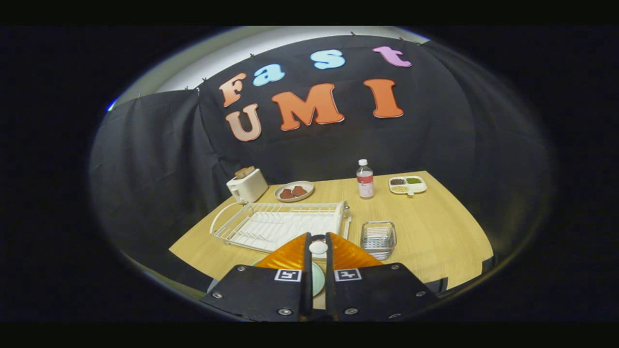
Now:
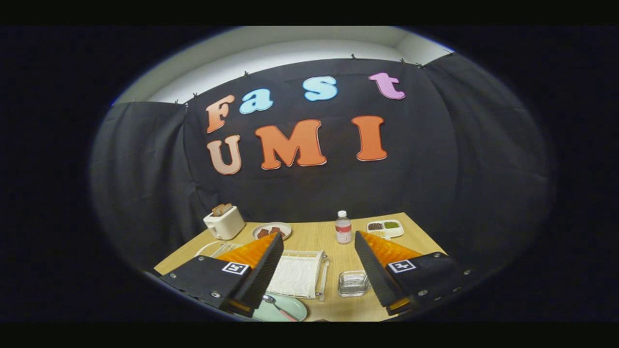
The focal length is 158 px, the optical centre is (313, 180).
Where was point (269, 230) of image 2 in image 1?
[291, 189]
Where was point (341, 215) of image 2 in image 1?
[362, 164]
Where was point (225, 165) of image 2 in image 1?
[245, 132]
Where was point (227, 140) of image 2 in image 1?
[245, 109]
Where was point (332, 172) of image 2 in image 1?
[350, 130]
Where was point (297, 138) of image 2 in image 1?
[313, 100]
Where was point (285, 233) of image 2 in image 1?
[307, 190]
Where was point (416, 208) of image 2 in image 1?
[437, 165]
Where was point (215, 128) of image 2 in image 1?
[231, 102]
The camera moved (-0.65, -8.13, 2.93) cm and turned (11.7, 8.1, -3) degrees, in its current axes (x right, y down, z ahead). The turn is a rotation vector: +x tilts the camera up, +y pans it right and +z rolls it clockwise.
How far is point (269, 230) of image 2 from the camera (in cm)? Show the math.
Match in image 1: (291, 189)
Lens distortion: too large to triangulate
Depth by eye ≈ 74.0 cm
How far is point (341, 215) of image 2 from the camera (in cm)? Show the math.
Match in image 1: (362, 164)
Lens distortion: too large to triangulate
Depth by eye ≈ 52.2 cm
